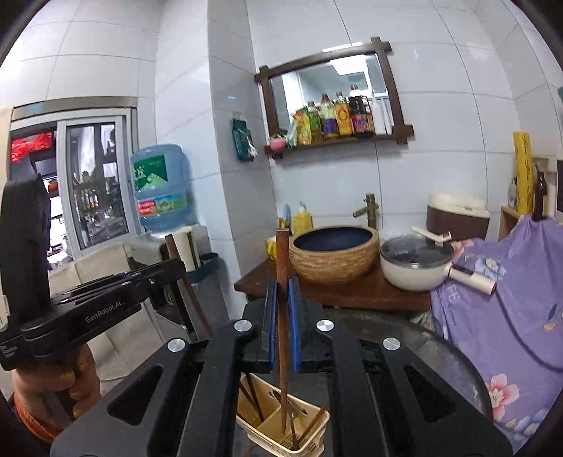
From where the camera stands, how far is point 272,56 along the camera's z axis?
3.312 feet

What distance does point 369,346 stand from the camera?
71mm

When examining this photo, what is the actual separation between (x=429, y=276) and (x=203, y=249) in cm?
95.7

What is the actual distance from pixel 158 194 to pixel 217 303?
24.95 inches

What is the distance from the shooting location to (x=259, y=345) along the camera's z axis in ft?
0.23

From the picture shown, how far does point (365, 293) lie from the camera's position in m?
0.69

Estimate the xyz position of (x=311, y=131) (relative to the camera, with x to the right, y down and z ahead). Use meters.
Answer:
(0.144, -0.464, 0.971)

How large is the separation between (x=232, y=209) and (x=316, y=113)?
0.61 meters

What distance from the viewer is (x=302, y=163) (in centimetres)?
113.5

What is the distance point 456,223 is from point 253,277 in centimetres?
89.8

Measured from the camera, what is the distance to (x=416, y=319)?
58.3cm

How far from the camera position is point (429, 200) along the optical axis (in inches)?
30.03

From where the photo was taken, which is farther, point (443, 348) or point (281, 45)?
point (281, 45)

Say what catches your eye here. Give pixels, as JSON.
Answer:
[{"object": "round glass table", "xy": [454, 369]}]

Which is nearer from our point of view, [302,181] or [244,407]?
[244,407]

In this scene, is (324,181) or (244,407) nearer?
(244,407)

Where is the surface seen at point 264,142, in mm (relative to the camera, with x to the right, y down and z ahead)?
(-99, -487, 1175)

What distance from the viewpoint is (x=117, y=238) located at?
915mm
